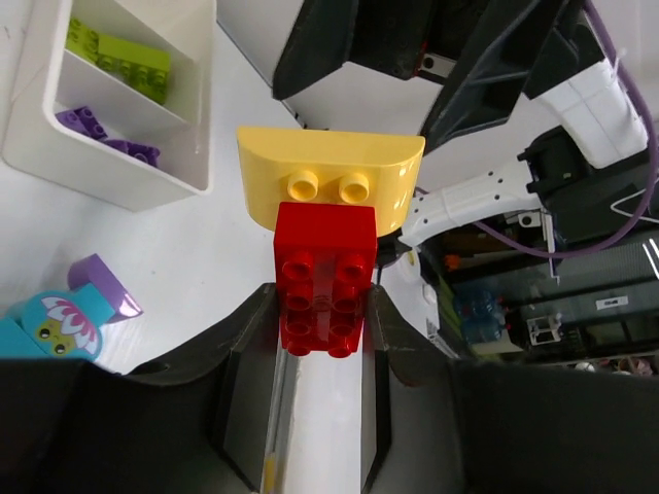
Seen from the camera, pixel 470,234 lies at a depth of 430.6 centimeters.
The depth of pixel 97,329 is 30.9 centimeters.
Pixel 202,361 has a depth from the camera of 8.0 centimeters.
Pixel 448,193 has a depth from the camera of 57.5 centimeters.
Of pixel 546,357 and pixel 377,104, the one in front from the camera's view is pixel 377,104.
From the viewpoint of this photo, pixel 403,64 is 22.3 centimeters away.
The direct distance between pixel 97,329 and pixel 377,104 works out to 64.8 centimeters.
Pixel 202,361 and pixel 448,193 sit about 54.2 centimeters from each other.
